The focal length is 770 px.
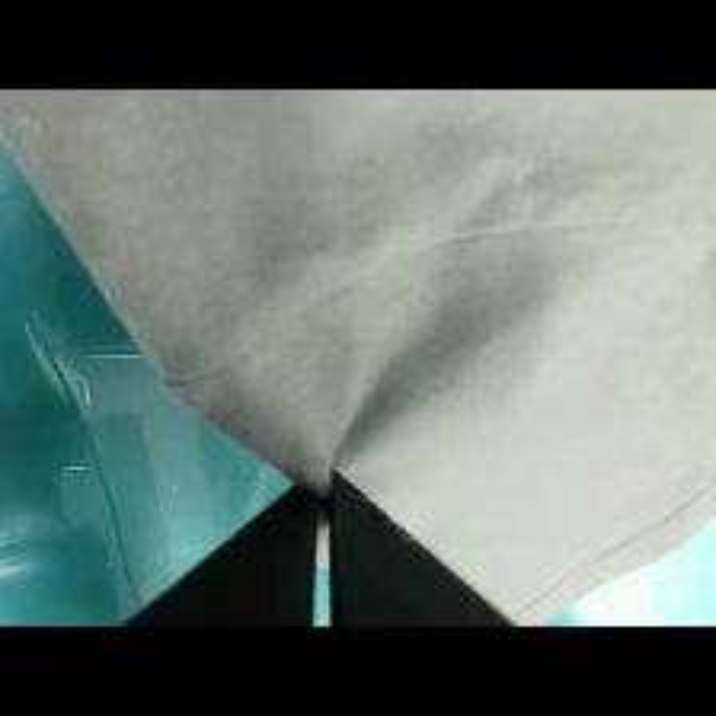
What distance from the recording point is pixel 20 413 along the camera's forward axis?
153mm

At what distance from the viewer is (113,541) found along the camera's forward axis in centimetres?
17.5

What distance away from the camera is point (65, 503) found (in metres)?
0.166

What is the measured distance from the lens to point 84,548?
6.83 inches

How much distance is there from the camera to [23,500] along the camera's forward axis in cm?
16.2

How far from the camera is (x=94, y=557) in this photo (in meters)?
0.175

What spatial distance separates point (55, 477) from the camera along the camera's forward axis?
16.2 centimetres

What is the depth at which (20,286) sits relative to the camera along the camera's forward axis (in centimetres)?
14.1

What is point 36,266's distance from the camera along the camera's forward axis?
139mm
